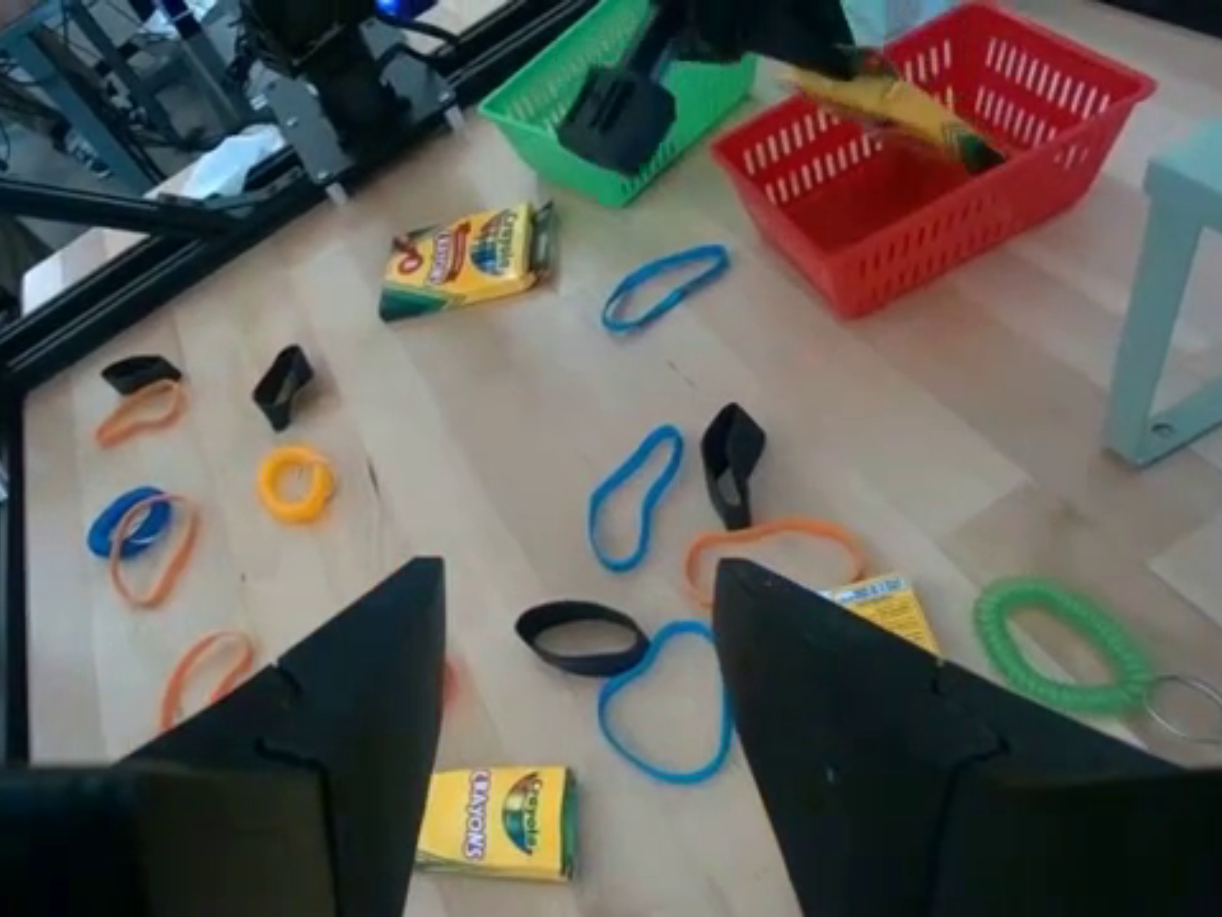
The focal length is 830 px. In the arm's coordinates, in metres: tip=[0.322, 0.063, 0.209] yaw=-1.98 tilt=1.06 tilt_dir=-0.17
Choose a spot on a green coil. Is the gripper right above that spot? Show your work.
Green coil: at (1065, 638)
Where the gripper would land: (808, 888)
Gap right in the picture ~ 0.101 m
Gap up in the picture ~ 0.072 m
Picture right, in the arm's axes = (cos(yaw), sin(yaw)) = (cos(-1.98), sin(-1.98)) = (-0.398, -0.917)
Picture up, in the arm's axes = (-sin(yaw), cos(yaw)) = (0.917, -0.398)
Move = gap right * picture right + gap up * picture up = 0.101 * (-0.398, -0.917) + 0.072 * (0.917, -0.398) = (0.026, -0.121) m
Goal = tip + move = (0.322, 0.063) + (0.026, -0.121) = (0.348, -0.058) m
Distance to move = sqrt(0.026**2 + (-0.121)**2) = 0.124 m
Lined up (within 0.02 m)? 0.124 >= 0.02, so no
